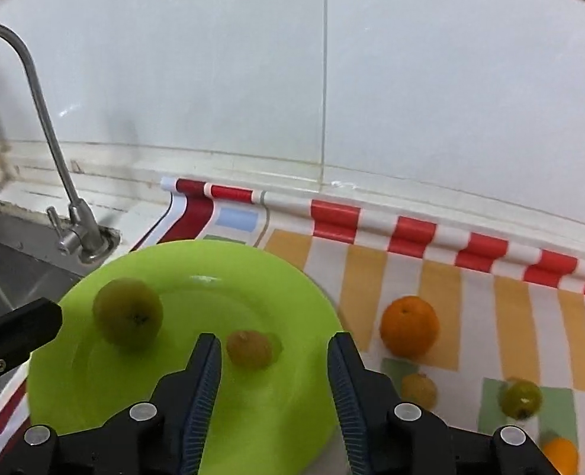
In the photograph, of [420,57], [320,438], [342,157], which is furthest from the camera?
[342,157]

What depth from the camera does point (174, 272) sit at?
0.931 ft

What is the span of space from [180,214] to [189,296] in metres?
0.121

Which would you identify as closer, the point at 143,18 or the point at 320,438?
the point at 320,438

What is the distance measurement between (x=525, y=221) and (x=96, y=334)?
366 millimetres

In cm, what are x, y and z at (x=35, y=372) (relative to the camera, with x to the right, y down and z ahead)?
(-17.5, 9.2, 19.1)

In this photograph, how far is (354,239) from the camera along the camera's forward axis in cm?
32.7

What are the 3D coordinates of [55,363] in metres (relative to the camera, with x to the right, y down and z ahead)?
(-0.164, 0.088, 0.204)

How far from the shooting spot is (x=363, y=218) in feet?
0.993

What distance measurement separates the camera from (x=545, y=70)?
0.199 meters

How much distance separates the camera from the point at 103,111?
0.345m

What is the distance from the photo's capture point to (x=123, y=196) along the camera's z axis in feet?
1.279

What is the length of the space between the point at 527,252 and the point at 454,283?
7.3 centimetres

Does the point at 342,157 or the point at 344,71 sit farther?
the point at 342,157

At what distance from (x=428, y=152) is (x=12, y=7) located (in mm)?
489

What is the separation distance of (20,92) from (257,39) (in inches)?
13.84

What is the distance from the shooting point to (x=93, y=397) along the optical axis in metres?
0.198

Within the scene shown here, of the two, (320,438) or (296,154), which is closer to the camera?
(320,438)

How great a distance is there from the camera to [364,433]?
0.075 m

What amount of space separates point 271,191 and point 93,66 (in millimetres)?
233

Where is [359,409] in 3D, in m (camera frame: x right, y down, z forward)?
(0.017, 0.042, 0.083)

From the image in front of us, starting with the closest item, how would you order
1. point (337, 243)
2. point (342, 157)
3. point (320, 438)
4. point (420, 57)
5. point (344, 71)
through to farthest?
point (320, 438), point (420, 57), point (344, 71), point (342, 157), point (337, 243)

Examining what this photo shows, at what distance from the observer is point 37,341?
109mm
